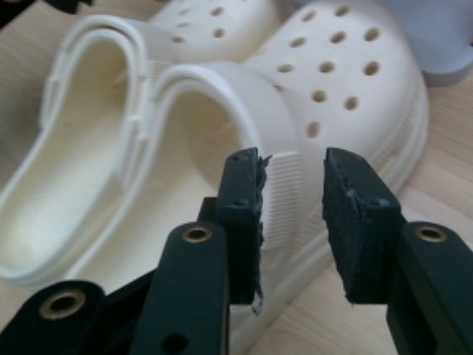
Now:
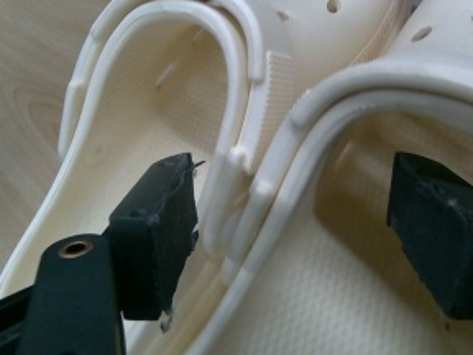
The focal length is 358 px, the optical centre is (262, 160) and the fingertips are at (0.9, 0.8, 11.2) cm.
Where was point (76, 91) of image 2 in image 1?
[54, 84]
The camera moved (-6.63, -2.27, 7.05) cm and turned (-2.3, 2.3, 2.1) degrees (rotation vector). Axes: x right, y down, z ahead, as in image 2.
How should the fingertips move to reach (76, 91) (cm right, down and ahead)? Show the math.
In image 1: (54, 84)
Lens distortion: small
Without the rotation = (54, 84) rotated by (2.3, -2.3, -2.1) degrees = (29, 75)
Disparity in x = 29 - 76 = -47 px
Pixels from centre = 29 - 262 = -233 px
Depth = (focal length * move right - pixels from centre * move ahead) / disparity = (358 * (-6.63) - (-233) * 7.05) / (-47) = (-2373.54 - (-1642.65)) / (-47) = -730.89 / (-47) = 15.6 cm
Right of the camera = (x - centre x) * depth / focal length = (76 - 262) * 15.6 / 358 = -8.1 cm
Down from the camera = (y - centre y) * depth / focal length = (91 - 160) * 15.6 / 358 = -3.0 cm
Offset = (right, down, depth) - fingertips = (-8.1, -3.0, 15.6) - (0.9, 0.8, 11.2) = (-9.0, -3.8, 4.4) cm
Between the fingers? no
